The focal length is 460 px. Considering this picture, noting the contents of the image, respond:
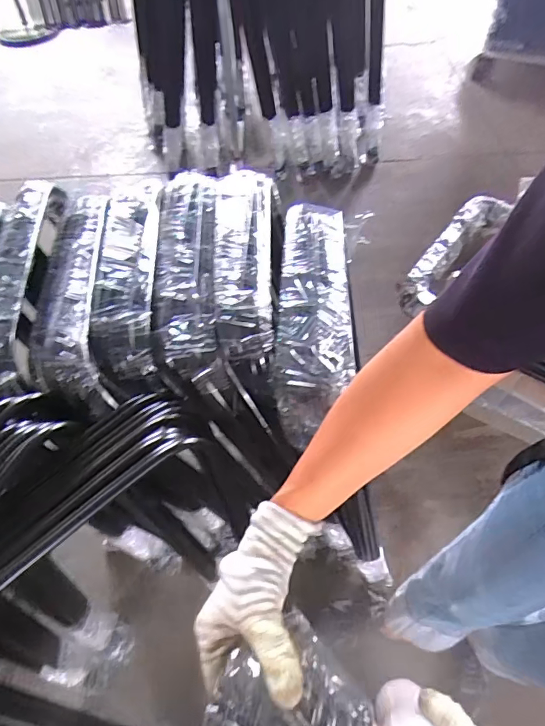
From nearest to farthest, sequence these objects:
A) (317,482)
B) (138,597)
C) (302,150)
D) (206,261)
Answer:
1. (317,482)
2. (206,261)
3. (138,597)
4. (302,150)

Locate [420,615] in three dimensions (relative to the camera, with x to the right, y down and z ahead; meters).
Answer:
(0.260, 0.444, 0.809)

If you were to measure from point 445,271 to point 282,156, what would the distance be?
945 millimetres

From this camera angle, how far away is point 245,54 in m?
2.09

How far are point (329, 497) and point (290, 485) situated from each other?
3.2 centimetres

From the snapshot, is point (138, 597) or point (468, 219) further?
point (468, 219)

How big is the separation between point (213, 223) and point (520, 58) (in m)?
2.43

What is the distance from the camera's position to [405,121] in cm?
225.1

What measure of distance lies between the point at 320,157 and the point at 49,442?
190.5 centimetres

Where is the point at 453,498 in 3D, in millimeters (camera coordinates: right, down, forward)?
(454, 339, 1155)

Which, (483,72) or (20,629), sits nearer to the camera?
(20,629)

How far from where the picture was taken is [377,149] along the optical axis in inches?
81.59

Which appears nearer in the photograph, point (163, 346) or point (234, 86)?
point (163, 346)

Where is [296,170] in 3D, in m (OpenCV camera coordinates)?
(0.107, -0.854, 2.043)

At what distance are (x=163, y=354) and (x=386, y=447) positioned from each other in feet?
0.85

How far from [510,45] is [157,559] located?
2.63 m

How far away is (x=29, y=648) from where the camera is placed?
0.70 m

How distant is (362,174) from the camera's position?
209.2 cm

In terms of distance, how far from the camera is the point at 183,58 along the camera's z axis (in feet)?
7.64

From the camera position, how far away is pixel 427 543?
3.751 ft

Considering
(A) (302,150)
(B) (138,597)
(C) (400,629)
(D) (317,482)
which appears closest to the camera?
(D) (317,482)

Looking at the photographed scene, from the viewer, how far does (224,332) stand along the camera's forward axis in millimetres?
485

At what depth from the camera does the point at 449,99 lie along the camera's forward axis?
7.708 feet
